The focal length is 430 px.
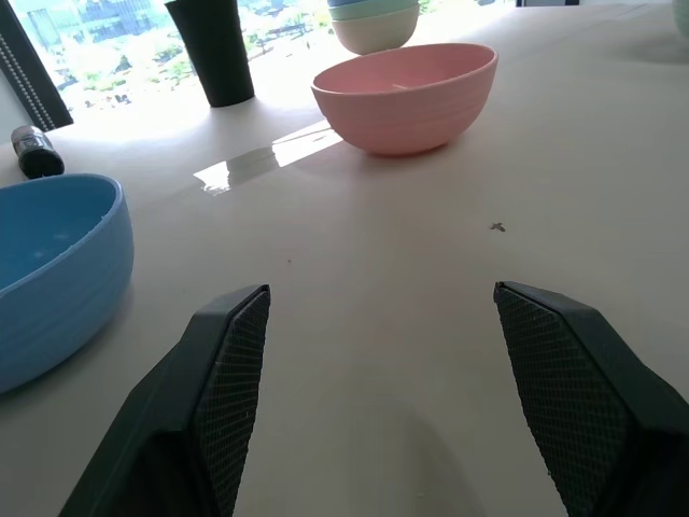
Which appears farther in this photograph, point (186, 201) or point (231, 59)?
point (231, 59)

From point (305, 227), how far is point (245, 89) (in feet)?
1.20

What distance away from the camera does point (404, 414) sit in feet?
0.42

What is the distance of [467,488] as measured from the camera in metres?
0.11

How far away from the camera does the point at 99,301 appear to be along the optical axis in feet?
0.58

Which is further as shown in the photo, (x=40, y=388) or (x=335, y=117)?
(x=335, y=117)

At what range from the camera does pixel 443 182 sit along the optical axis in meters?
0.26

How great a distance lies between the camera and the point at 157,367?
70 millimetres

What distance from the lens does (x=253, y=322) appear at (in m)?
0.09

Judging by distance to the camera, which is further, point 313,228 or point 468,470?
point 313,228

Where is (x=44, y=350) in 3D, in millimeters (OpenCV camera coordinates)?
(-117, 35, 165)

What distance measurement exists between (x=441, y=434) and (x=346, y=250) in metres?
0.12

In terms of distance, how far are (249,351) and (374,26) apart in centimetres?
57.9

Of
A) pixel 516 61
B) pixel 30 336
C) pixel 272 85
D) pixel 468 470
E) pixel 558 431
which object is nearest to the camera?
pixel 558 431

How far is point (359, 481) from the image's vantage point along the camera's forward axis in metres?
0.12

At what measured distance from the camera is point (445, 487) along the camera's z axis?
0.11m

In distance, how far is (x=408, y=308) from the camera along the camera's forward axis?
172 mm

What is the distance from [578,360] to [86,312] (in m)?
0.18

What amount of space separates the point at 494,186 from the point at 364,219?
0.08 metres

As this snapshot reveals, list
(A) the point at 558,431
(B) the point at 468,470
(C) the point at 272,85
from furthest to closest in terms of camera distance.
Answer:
(C) the point at 272,85, (B) the point at 468,470, (A) the point at 558,431

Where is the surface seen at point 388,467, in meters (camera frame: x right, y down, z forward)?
(0.012, 0.057, 0.117)

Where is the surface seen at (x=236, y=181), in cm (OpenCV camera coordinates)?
(-8.4, -6.2, 33.4)

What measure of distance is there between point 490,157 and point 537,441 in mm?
228
